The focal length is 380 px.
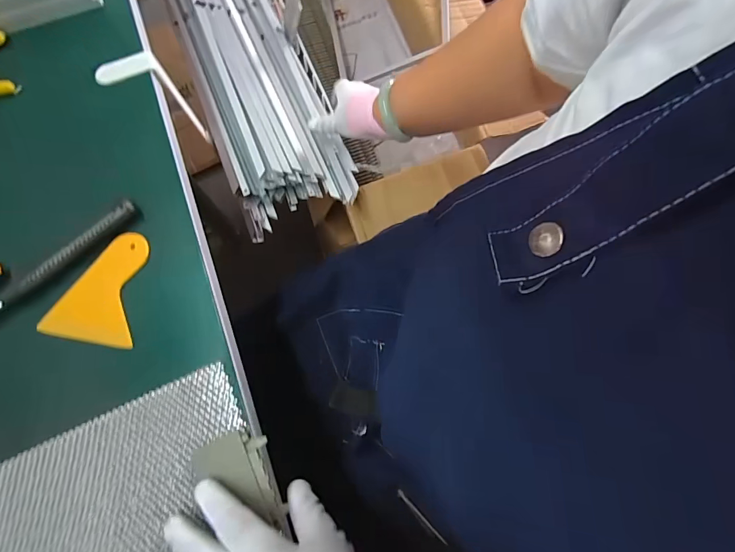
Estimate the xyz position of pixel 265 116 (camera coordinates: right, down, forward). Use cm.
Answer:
(-14.9, -23.2, 55.3)

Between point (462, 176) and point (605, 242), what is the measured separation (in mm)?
483

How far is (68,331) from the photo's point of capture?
334 millimetres

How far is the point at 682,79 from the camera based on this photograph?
5.03 inches

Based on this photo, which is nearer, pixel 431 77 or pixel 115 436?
pixel 115 436

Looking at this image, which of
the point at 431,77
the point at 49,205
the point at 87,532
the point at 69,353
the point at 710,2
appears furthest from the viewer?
the point at 49,205

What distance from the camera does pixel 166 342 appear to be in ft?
1.133

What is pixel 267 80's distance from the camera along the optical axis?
0.585 metres

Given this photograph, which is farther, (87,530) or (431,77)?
(431,77)

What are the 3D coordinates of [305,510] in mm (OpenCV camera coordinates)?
(-44, 168, 272)

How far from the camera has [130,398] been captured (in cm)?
31.1

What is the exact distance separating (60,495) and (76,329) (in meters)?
0.131

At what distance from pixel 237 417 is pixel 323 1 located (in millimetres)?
907

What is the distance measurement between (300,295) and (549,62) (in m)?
0.311

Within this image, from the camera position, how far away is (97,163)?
1.692ft

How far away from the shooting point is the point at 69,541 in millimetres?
286

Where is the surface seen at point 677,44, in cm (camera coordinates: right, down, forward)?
(10.8, -8.0, 13.1)

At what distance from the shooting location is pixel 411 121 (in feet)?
1.400

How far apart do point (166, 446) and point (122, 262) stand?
169 mm

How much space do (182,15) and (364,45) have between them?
15.62 inches

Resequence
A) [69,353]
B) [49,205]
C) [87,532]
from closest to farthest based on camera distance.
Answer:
[87,532] < [69,353] < [49,205]

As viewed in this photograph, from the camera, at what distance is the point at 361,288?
0.382 meters

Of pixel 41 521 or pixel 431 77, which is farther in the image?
pixel 431 77
